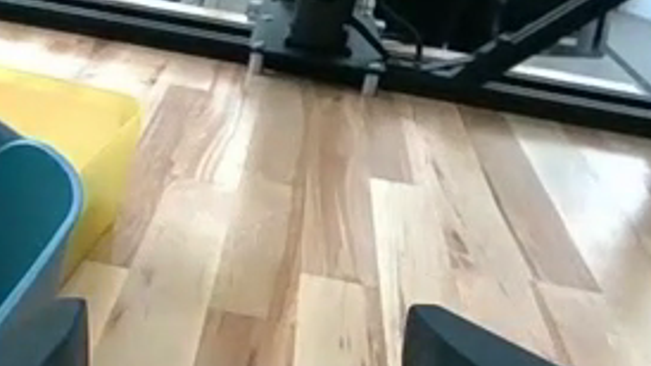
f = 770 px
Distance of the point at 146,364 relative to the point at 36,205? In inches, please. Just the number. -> 4.9
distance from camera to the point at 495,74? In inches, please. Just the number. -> 29.6
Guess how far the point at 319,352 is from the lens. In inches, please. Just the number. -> 14.4
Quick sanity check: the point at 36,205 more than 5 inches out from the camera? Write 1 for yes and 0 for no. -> 1
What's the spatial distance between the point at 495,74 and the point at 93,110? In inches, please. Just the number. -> 17.2
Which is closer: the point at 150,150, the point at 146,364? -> point at 146,364
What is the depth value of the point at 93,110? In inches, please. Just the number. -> 16.7
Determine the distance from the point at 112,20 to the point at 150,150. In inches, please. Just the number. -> 10.2
